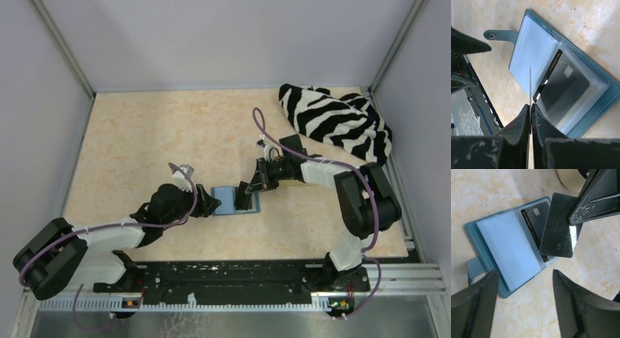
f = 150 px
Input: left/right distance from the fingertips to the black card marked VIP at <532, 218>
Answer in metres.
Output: right 0.01 m
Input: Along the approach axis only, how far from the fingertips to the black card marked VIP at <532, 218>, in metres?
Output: approximately 0.11 m
